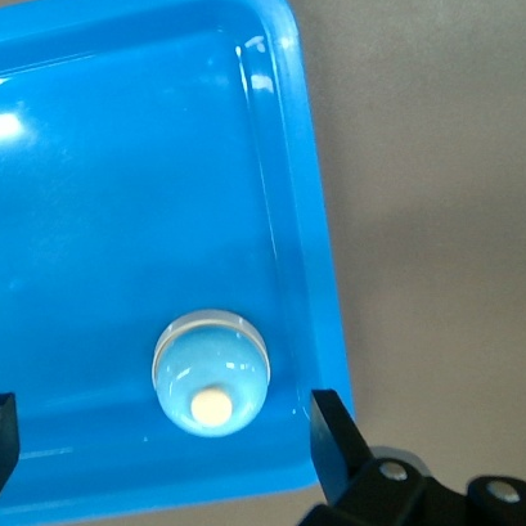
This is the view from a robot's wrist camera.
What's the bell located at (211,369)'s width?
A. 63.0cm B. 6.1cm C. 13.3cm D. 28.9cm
B
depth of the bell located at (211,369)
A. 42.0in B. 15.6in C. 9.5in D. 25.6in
C
